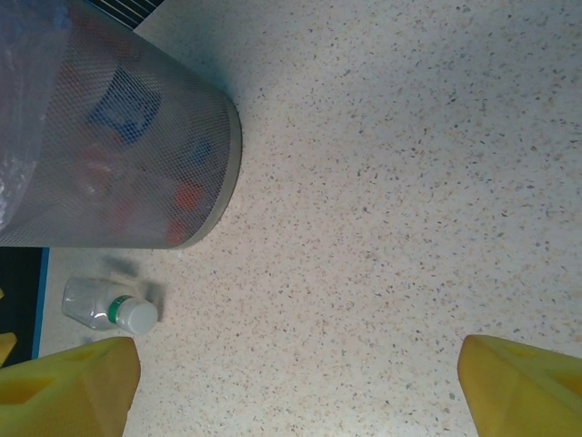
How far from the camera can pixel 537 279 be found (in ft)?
0.689

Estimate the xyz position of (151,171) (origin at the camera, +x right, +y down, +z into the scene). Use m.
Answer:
(-0.126, -0.045, 0.318)

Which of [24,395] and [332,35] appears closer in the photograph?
[24,395]

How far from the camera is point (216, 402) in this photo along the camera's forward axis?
0.362 m

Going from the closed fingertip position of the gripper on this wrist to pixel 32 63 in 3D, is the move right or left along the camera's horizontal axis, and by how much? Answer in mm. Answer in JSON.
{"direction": "left", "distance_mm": 166}

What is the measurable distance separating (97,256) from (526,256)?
58.9 cm

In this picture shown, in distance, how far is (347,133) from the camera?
310mm

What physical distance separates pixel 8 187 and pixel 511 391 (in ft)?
0.941

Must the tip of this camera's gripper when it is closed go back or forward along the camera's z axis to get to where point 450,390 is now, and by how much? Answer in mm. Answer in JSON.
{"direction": "forward", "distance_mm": 137}

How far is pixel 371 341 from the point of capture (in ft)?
0.882

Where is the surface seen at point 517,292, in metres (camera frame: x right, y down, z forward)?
(0.138, 0.043, 0.215)

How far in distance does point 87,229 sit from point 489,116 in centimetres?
32.9

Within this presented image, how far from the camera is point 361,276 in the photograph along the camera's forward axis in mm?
282

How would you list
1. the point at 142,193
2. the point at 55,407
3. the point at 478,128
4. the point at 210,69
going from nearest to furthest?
the point at 55,407
the point at 478,128
the point at 142,193
the point at 210,69

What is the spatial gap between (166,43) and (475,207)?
50.8cm

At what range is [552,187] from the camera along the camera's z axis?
0.696ft

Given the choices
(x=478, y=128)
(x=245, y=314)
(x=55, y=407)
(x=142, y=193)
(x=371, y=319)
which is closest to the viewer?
(x=55, y=407)

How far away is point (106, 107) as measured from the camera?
275 millimetres

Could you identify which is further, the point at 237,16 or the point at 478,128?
the point at 237,16

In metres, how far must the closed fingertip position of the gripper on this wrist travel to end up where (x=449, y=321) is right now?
0.180

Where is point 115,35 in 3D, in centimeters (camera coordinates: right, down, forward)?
(-14.7, -15.5, 29.4)

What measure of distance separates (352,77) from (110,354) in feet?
0.980

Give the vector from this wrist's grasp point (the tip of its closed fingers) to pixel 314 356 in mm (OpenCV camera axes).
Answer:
(17, 78, 205)

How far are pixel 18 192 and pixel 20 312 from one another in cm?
65.5

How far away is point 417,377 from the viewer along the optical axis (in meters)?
0.244

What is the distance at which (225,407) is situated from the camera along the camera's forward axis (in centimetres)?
35.4

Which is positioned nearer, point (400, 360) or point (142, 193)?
point (400, 360)
